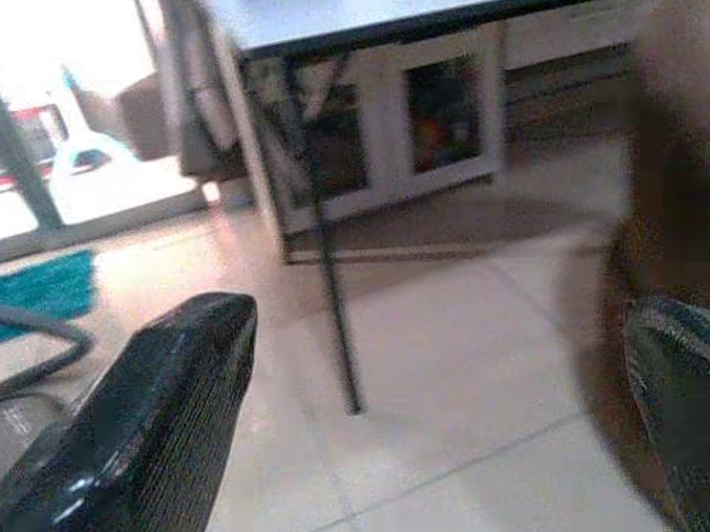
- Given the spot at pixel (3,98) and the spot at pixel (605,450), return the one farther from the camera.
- the spot at pixel (3,98)
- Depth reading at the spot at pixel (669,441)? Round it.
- approx. 3 inches
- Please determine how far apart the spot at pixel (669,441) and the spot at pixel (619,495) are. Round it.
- approx. 36 inches
